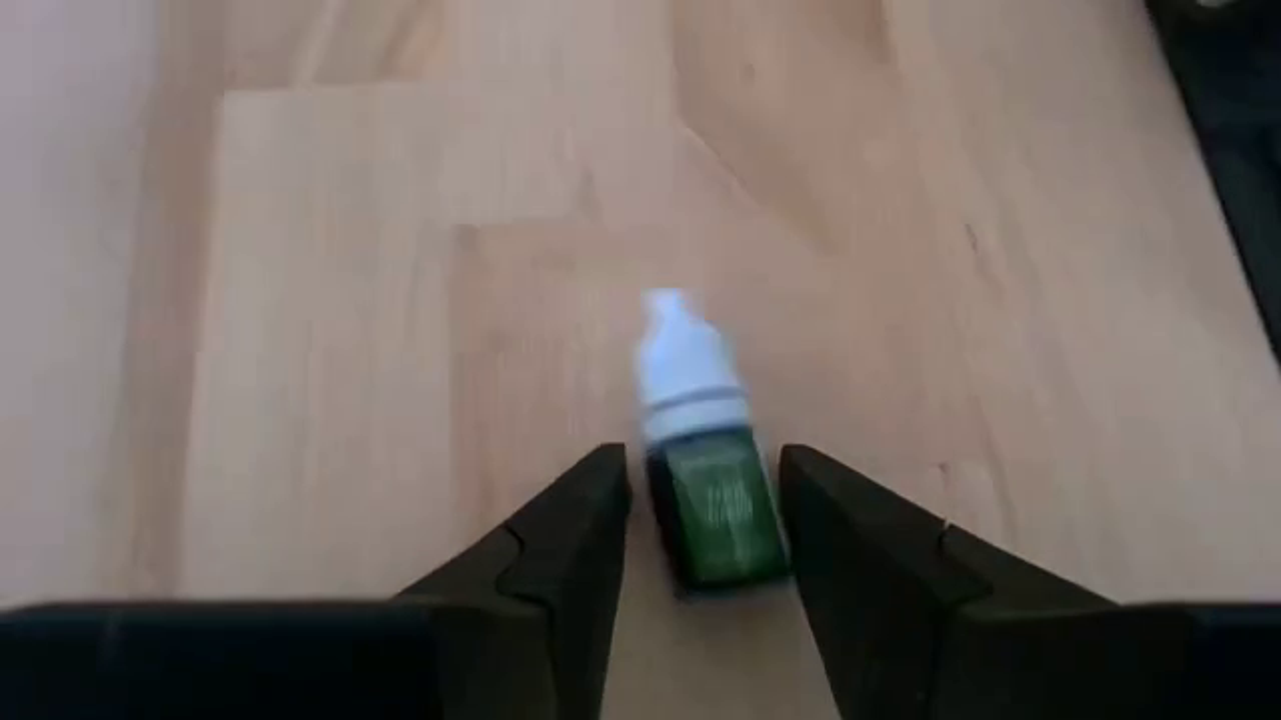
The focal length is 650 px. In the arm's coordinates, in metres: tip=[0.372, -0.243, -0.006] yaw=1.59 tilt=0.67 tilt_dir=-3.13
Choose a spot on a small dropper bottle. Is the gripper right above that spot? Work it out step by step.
Small dropper bottle: pixel (705, 471)
Where the gripper would land: (705, 478)
Error right in the picture ≈ -0.001 m
Error up in the picture ≈ -0.001 m
Picture right, in the arm's axes = (cos(yaw), sin(yaw)) = (cos(1.59), sin(1.59)) = (-0.019, 1.000)
Picture up, in the arm's axes = (-sin(yaw), cos(yaw)) = (-1.000, -0.019)
Move = error right × picture right + error up × picture up = -0.001 × (-0.019, 1.000) + (-0.001) × (-1.000, -0.019) = (0.001, -0.001) m
Goal = tip + move = (0.372, -0.243) + (0.001, -0.001) = (0.373, -0.244) m
Length of the move = √(0.001² + (-0.001)²) = 0.001 m
Lined up (within 0.02 m)? 0.001 < 0.02, so yes
